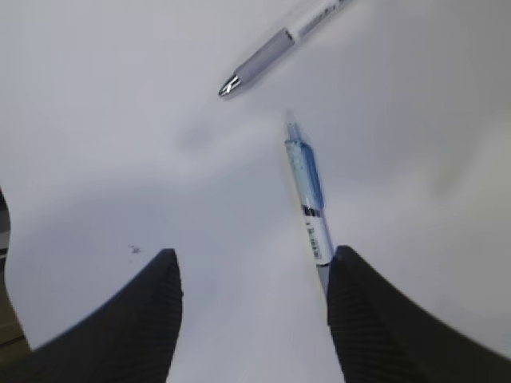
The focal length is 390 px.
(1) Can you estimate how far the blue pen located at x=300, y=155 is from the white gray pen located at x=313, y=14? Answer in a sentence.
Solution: The straight-line distance between the white gray pen located at x=313, y=14 and the blue pen located at x=300, y=155 is 3.3 inches.
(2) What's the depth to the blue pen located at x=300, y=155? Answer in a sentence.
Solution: The photo places the blue pen located at x=300, y=155 at a depth of 9.8 inches.
